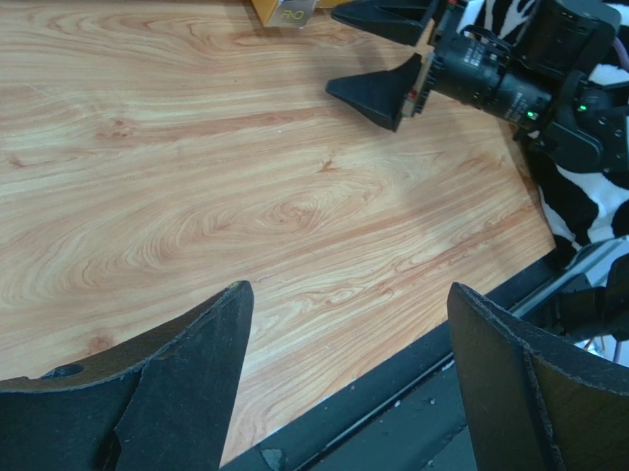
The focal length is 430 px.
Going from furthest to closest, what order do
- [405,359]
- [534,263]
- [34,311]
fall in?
[534,263] → [405,359] → [34,311]

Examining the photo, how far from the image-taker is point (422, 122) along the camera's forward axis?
55.0 centimetres

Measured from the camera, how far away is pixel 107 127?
1.165ft

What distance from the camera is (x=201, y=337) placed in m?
0.100

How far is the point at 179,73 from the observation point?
402mm

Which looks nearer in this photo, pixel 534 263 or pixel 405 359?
pixel 405 359

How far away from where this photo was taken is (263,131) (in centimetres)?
42.5

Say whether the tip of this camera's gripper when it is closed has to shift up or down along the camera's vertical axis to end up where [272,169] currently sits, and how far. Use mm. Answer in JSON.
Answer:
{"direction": "up", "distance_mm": 84}

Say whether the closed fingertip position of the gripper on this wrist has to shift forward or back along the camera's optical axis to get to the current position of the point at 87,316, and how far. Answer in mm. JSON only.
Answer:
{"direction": "forward", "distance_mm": 157}

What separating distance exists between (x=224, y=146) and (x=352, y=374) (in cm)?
24.0

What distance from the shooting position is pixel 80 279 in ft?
1.022

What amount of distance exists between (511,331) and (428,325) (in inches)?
14.45

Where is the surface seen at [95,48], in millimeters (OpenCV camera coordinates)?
(-183, -157, 372)

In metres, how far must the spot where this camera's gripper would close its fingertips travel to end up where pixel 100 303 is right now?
0.232

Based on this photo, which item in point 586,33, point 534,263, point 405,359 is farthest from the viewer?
point 534,263

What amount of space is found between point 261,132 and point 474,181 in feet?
1.000

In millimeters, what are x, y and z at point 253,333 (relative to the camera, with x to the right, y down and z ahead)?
(-50, 81, 355)

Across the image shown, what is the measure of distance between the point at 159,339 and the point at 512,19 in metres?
0.699

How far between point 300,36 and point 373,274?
0.286 meters

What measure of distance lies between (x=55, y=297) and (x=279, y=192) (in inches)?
7.78

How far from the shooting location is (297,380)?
359 millimetres

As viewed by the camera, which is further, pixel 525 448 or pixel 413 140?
pixel 413 140

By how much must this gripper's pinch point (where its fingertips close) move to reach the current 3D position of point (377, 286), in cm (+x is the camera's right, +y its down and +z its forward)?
(5.2, 3.1, 28.1)

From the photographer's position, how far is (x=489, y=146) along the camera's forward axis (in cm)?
61.1

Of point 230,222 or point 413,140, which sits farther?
point 413,140

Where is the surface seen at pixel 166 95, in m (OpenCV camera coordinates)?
(-0.130, -0.125, 0.390)

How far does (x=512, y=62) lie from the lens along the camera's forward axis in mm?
370
